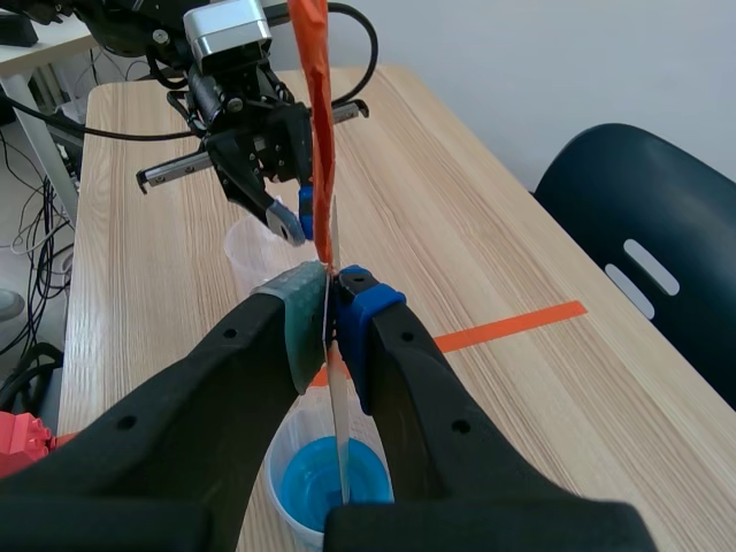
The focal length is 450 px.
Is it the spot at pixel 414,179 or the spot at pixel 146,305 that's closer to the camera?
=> I'd say the spot at pixel 146,305.
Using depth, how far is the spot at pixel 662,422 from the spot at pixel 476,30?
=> About 29.2 inches.
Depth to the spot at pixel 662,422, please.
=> That's 16.8 inches.
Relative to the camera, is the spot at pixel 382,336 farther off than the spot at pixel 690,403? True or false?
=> False
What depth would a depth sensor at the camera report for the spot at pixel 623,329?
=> 19.7 inches, roughly.
